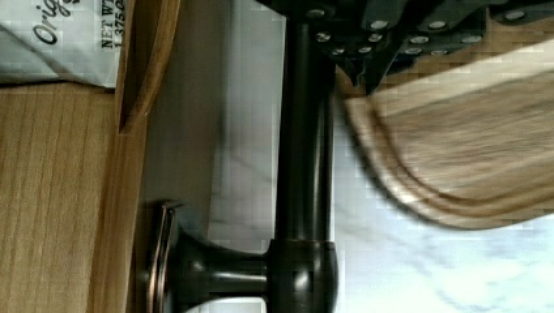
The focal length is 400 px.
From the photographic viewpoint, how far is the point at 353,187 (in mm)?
233

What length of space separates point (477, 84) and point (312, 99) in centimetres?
14.0

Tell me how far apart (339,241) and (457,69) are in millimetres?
120

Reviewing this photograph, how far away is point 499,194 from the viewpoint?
219 mm

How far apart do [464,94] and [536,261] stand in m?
0.10

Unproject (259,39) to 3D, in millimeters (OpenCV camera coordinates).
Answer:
(-15, -70, 250)

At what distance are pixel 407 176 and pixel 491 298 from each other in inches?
3.21

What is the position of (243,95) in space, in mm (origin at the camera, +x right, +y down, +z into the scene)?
(-24, -34, 245)

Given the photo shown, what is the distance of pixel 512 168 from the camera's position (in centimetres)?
22.1

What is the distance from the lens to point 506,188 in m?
0.22

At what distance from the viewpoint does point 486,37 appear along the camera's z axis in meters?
0.23

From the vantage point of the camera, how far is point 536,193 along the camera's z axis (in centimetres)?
21.8

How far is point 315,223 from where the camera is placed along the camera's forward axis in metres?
0.13

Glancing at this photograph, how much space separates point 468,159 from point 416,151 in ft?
0.09

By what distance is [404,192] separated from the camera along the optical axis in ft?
0.72

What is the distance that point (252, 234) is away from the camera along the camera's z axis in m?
0.23

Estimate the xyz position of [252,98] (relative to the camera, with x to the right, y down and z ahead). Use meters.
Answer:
(-0.018, -0.033, 0.244)

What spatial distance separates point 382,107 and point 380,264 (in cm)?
8.8
